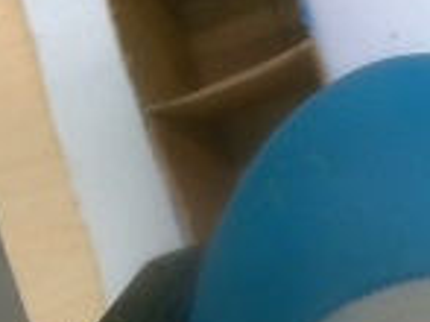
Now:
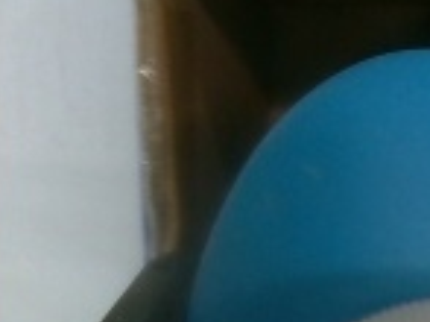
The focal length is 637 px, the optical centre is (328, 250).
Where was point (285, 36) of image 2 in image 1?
[232, 133]
